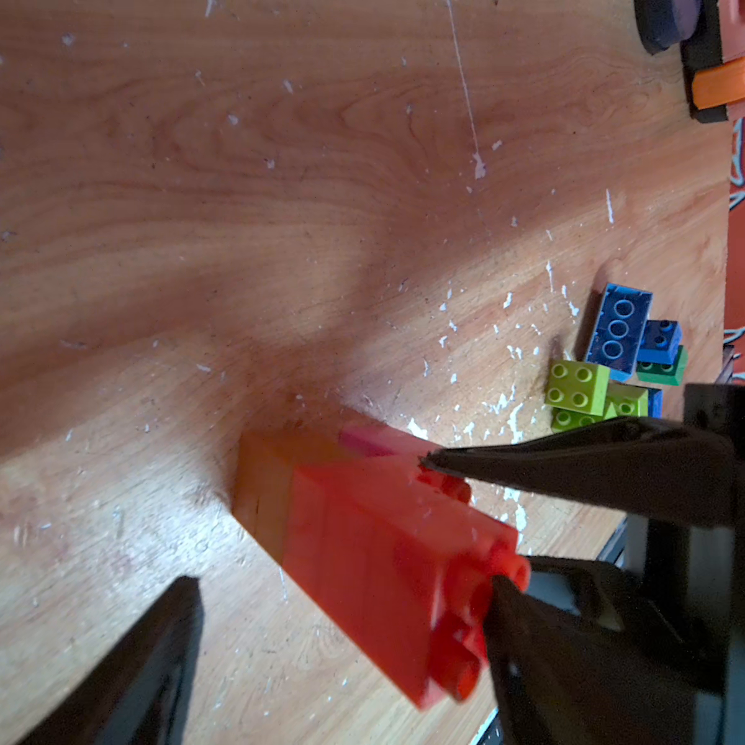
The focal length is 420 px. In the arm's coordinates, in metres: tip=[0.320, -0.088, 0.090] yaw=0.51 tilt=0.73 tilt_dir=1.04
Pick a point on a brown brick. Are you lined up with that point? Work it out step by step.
Brown brick: at (269, 491)
Where the gripper would land if lowered vertically: (216, 487)
Gap right in the image: about 0.011 m
Gap up in the image: about 0.003 m
Image right, in the arm's axes = (cos(yaw), sin(yaw)) = (cos(0.51), sin(0.51)) = (0.873, 0.488)
Image up, in the arm's axes = (-sin(yaw), cos(yaw)) = (-0.488, 0.873)
Move = gap right * image right + gap up * image up = 0.011 * (0.873, 0.488) + 0.003 * (-0.488, 0.873) = (0.008, 0.008) m
Target = tip + move = (0.320, -0.088) + (0.008, 0.008) = (0.328, -0.080) m
Distance to move = sqrt(0.008^2 + 0.008^2) = 0.011 m
Lined up (within 0.02 m)? 0.011 < 0.02, so yes
